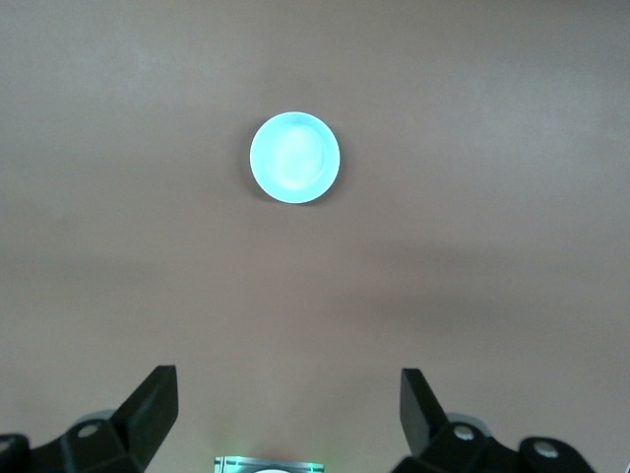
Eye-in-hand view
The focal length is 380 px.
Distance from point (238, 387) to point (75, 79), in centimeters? 52.0cm
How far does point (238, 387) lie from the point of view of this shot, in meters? 0.636m
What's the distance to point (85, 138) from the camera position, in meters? 0.529m
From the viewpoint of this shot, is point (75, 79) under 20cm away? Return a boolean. false
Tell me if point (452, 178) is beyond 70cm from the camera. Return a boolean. false
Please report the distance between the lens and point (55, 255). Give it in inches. 22.3in
